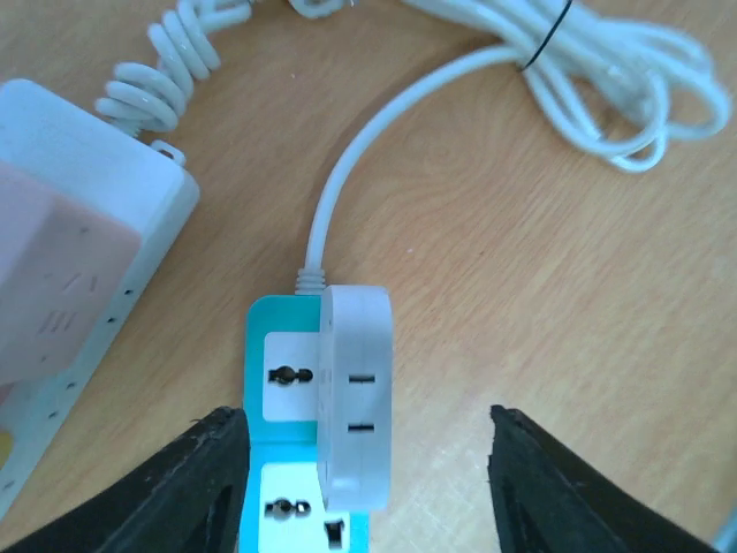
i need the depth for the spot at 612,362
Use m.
around 0.219 metres
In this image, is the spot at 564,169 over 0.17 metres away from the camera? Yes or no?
yes
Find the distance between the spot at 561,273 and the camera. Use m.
around 0.221 metres
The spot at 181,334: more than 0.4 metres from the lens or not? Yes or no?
no
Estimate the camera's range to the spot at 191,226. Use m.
around 0.203 metres
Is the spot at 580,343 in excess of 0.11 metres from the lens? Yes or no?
yes
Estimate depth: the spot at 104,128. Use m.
around 0.174 metres
